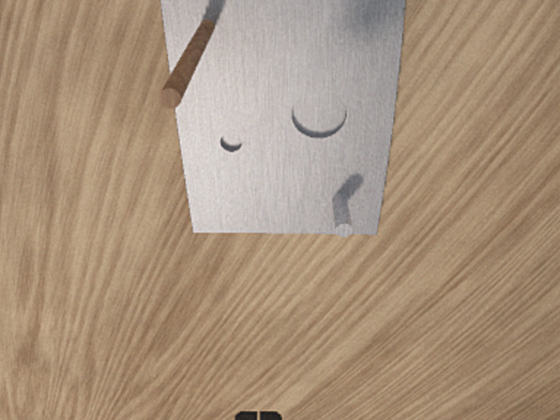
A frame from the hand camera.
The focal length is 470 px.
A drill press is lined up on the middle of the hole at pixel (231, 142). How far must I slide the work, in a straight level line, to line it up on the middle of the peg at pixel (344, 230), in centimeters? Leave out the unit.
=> 5.7
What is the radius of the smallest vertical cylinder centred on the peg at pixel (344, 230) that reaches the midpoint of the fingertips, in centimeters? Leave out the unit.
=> 3.5
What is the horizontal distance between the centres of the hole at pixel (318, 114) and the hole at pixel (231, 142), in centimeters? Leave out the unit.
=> 3.9
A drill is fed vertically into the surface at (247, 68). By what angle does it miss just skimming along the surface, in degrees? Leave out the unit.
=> 90
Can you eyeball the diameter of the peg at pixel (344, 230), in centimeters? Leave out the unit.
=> 0.7
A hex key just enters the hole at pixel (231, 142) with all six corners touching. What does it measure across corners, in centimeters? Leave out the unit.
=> 0.9
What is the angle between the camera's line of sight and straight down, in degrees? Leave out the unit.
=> 37
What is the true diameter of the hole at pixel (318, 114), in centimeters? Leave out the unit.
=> 2.3
